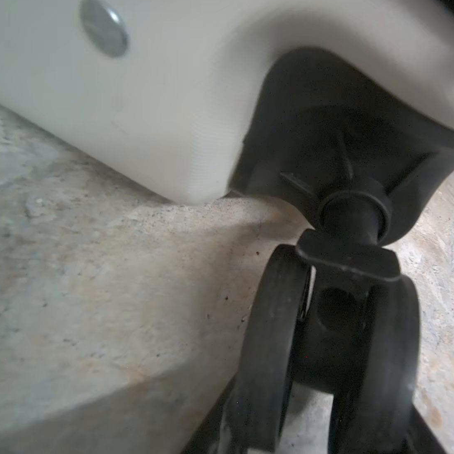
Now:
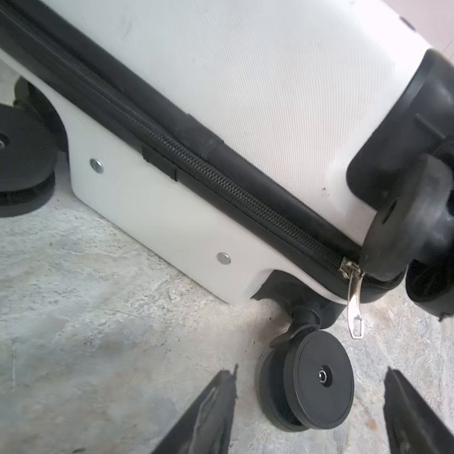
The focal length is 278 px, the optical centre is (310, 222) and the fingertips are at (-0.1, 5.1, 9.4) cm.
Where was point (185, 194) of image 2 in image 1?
out of view
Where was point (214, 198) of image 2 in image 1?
out of view
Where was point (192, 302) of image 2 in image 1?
[86, 225]
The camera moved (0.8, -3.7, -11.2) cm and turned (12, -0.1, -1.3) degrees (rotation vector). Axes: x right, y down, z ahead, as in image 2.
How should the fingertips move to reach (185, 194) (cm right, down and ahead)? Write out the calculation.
Same point in image 1: out of view, so can't triangulate
Estimated depth ≈ 16.8 cm
Right of the camera = (x - centre x) × depth / focal length = (185 - 310) × 16.8 / 278 = -7.6 cm
Down from the camera = (y - centre y) × depth / focal length = (194 - 222) × 16.8 / 278 = -1.7 cm
From the fingertips = (right, down, depth) - fingertips = (-7.6, -1.7, 16.8) - (-0.1, 5.1, 9.4) = (-7.5, -6.8, 7.4) cm
Would closing now pinch that exact spot? no
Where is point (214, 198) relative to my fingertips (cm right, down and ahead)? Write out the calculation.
Same point in image 1: out of view, so can't triangulate
Estimated depth ≈ 15.4 cm
Right of the camera = (x - centre x) × depth / focal length = (214 - 310) × 15.4 / 278 = -5.3 cm
Down from the camera = (y - centre y) × depth / focal length = (198 - 222) × 15.4 / 278 = -1.3 cm
From the fingertips = (right, down, depth) - fingertips = (-5.3, -1.3, 15.4) - (-0.1, 5.1, 9.4) = (-5.2, -6.4, 6.0) cm
Would closing now pinch that exact spot? no
